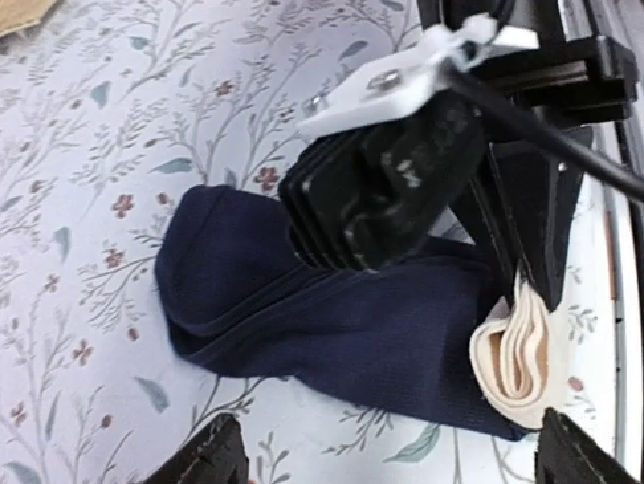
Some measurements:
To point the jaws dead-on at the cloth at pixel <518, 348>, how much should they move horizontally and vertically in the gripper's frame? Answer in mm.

Move the gripper 48mm right and 30mm down.

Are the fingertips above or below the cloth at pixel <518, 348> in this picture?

In the picture, the fingertips are below the cloth at pixel <518, 348>.

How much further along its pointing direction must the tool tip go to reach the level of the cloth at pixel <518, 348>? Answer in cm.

6.1cm more.

